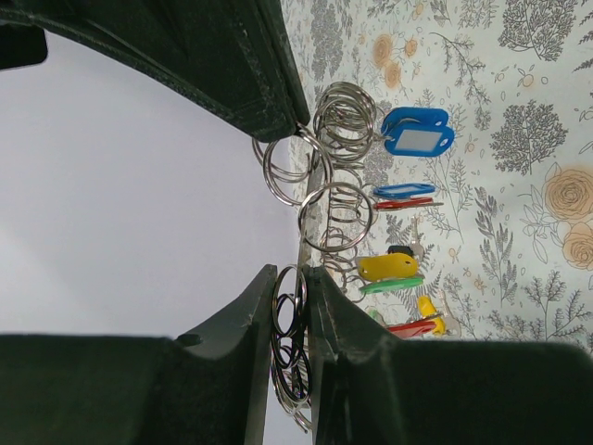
- Which is further into the scene, the point at (56, 240) or the point at (321, 294)?
= point at (56, 240)
- Estimate the distance that separates the point at (465, 288) and the point at (444, 182). Give it in inches.
= 4
- How much distance separates the camera from the point at (517, 191) (inches)?
= 12
- Does the camera see the point at (86, 64) at a greater distance than the point at (523, 69)? Write 1 for yes and 0 for no.
= 1
- Say how far the point at (321, 294) is from the point at (56, 240). Give it in inches.
= 25
- Let me know the depth of the point at (465, 288). Give it in inches.
= 14
- Between the point at (86, 64) and the point at (517, 191), what's the distance (inches)?
= 28
